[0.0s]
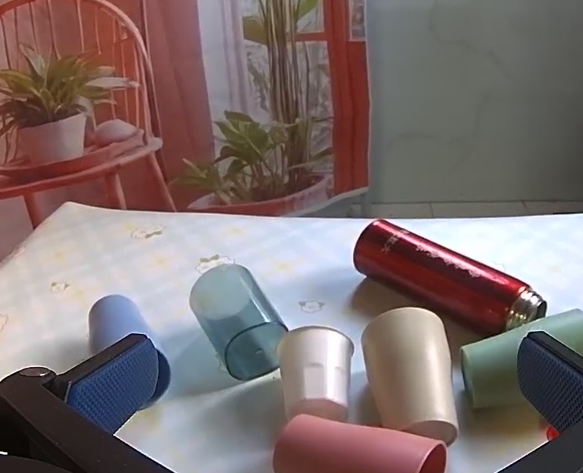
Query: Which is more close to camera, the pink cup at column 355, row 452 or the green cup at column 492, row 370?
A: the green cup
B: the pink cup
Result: B
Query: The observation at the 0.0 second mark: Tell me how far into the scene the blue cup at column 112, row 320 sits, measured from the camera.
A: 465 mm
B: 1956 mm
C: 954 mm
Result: A
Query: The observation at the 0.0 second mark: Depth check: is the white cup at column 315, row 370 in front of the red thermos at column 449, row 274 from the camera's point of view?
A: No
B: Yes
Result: B
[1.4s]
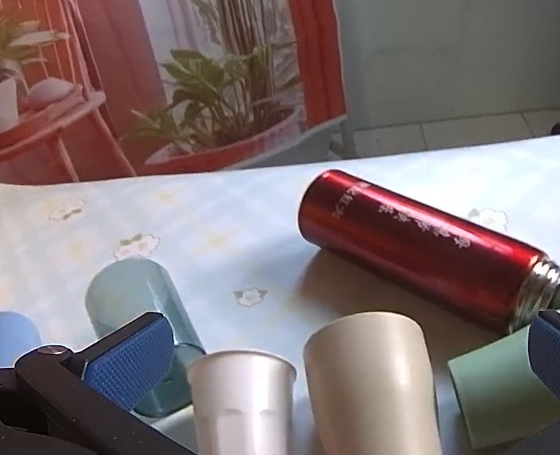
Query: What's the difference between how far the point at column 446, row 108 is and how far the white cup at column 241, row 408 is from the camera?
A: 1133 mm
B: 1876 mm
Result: A
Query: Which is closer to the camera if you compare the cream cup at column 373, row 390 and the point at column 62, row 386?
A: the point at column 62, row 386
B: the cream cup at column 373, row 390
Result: A
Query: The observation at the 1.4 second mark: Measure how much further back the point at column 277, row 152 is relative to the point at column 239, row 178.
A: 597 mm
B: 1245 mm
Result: A
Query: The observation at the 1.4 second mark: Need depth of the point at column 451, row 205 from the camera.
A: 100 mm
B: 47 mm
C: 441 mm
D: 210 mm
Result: C
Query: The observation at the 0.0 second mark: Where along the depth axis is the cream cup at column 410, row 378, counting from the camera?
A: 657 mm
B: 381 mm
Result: B
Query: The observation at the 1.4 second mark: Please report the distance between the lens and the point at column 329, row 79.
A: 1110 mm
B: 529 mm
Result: A
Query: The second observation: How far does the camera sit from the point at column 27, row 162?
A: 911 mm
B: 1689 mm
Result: A
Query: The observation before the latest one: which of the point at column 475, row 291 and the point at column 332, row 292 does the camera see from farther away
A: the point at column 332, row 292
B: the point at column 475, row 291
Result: A
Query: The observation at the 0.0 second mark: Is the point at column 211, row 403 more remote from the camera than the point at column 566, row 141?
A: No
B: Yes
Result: A
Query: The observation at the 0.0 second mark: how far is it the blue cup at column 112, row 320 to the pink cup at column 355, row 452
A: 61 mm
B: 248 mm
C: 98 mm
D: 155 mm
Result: B
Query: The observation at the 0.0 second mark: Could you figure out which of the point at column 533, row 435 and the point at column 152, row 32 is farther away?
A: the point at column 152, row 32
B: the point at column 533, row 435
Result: A
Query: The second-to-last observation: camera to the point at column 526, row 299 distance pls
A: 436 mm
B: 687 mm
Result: A
